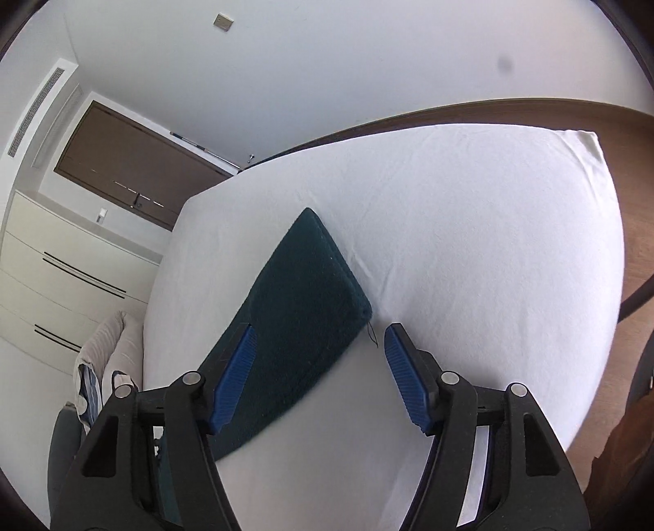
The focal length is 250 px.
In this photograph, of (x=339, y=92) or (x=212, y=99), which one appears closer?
(x=339, y=92)

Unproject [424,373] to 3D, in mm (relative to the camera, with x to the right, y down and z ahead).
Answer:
(37, 39, 76)

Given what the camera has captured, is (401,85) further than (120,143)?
No

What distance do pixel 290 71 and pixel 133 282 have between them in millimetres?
2414

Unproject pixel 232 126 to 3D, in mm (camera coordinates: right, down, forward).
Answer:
(-624, -990, 1561)

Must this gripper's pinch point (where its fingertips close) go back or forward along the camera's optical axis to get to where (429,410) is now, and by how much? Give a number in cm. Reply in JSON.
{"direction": "back", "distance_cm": 6.8}

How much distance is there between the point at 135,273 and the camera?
2.116 metres

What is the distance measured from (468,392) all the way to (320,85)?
1.265 m

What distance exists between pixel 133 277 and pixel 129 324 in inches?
47.17

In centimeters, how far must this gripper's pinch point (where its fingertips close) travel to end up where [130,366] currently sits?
108.6

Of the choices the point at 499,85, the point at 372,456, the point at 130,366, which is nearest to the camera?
the point at 372,456

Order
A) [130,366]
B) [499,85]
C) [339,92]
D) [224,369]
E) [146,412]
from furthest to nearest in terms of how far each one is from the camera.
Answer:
1. [339,92]
2. [130,366]
3. [499,85]
4. [224,369]
5. [146,412]

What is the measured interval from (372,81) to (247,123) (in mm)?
975

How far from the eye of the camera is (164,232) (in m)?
2.453

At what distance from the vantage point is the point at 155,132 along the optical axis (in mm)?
2078

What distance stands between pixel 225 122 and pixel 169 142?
4.010 ft

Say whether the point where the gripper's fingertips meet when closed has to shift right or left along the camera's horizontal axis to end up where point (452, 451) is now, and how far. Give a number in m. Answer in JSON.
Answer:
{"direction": "right", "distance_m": 0.032}

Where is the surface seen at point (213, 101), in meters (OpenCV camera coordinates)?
(-0.684, -1.053, 1.292)

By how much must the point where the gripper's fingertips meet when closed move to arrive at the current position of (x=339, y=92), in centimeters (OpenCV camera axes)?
(9.9, -83.8, 85.7)

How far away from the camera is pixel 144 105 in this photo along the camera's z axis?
149.1 centimetres

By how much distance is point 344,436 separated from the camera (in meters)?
0.136

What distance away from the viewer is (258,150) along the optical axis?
73.25 inches

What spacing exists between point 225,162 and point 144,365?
2.091 m

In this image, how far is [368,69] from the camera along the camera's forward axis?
0.791 m

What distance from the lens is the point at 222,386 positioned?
0.248ft

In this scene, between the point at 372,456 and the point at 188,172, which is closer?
the point at 372,456

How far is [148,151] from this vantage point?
2.154 meters
